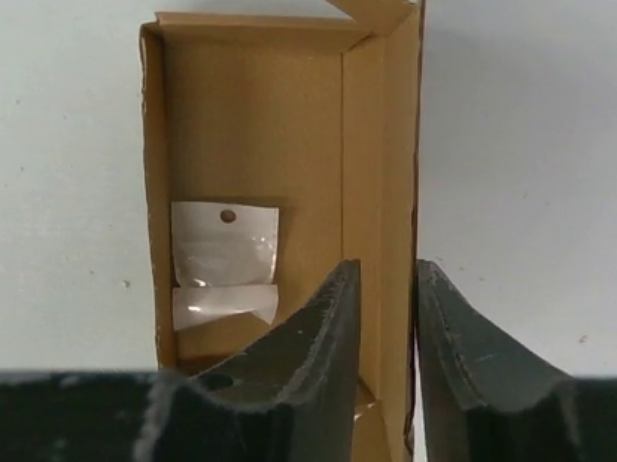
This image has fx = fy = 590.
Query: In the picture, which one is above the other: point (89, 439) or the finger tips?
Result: The finger tips
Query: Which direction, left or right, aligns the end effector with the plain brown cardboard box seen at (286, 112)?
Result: Left
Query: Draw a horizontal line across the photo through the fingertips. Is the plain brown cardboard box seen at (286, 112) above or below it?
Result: Above
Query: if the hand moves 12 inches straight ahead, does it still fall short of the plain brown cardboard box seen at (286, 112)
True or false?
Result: False
